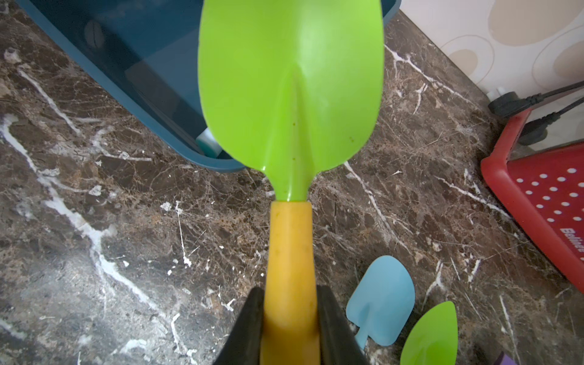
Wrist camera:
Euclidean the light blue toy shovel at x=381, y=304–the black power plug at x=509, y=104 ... 38 centimetres
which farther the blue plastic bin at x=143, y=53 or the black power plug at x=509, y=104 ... the black power plug
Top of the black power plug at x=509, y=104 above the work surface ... 6 centimetres
